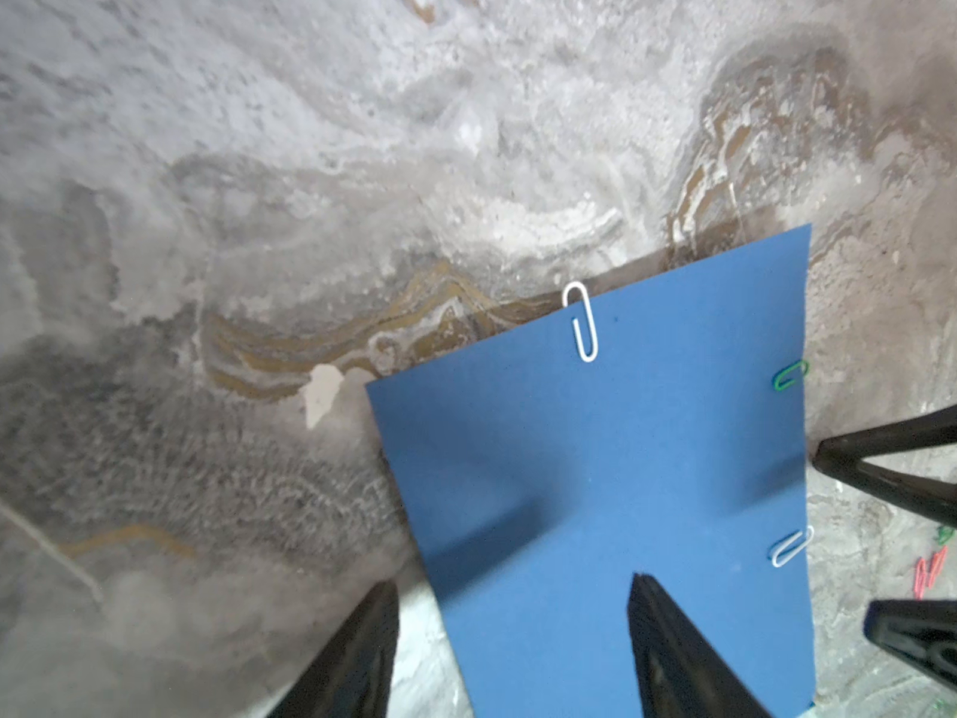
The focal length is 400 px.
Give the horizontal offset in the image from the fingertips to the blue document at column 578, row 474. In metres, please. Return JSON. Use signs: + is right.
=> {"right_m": 0.018}
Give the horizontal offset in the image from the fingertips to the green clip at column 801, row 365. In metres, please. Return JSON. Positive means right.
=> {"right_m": 0.110}
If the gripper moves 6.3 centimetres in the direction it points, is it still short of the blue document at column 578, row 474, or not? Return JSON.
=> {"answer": false}
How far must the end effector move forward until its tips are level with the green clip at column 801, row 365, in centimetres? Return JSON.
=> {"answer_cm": 7.5}
